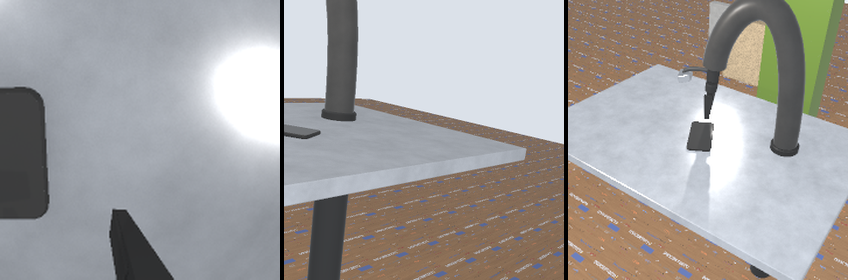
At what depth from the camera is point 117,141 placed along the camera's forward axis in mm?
170

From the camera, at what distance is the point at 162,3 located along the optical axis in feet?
0.502

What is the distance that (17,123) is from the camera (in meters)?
0.145

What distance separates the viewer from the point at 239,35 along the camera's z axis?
0.557ft
